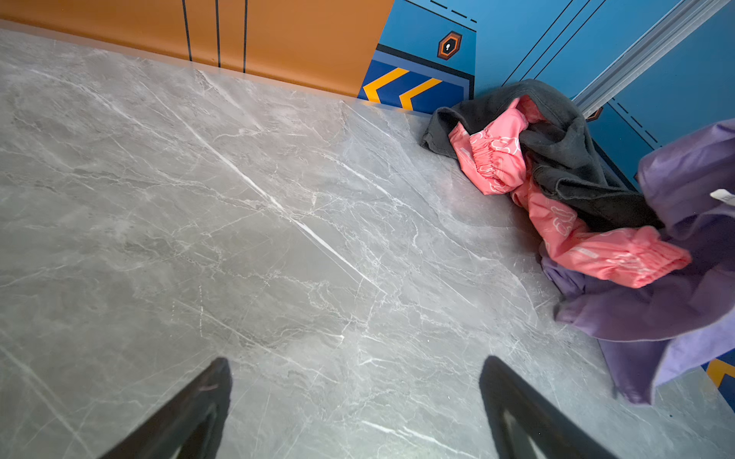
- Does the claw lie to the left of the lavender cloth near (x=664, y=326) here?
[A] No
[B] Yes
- B
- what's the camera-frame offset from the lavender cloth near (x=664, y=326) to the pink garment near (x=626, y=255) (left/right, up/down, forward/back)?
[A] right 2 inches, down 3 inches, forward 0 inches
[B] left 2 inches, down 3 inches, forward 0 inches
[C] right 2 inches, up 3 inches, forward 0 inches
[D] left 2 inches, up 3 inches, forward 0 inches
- D
